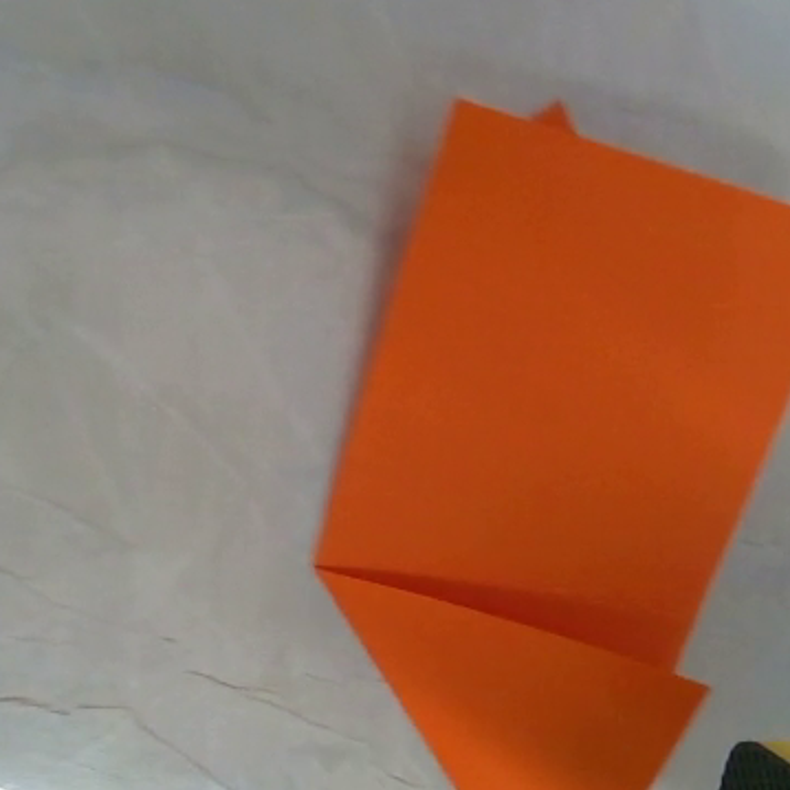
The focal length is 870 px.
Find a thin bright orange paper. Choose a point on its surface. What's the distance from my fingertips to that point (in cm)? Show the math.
Where the fingertips would meet: at (292, 789), depth ≈ 9.3 cm
Thin bright orange paper: at (601, 317), depth ≈ 19.2 cm
Forward = object depth - fingertip depth = 19.2 - 9.3 = 9.9 cm
Right of the fingertips ≈ 7.0 cm
Down from the fingertips ≈ -6.7 cm
Straight-line distance = √(forward² + right² + down²) = √(9.9² + 7.0² + (-6.7)²) = 13.9 cm
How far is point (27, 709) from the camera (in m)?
0.181
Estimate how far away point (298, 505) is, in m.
0.193
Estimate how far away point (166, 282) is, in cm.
17.5
